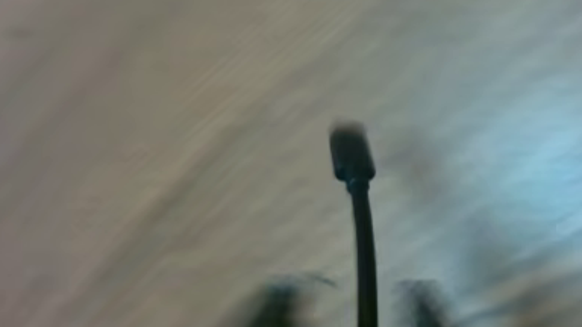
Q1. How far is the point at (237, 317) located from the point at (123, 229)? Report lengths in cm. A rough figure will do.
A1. 21 centimeters.

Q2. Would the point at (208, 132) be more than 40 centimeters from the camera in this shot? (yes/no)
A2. No.

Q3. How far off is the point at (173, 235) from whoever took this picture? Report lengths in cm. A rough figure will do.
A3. 25 centimeters.

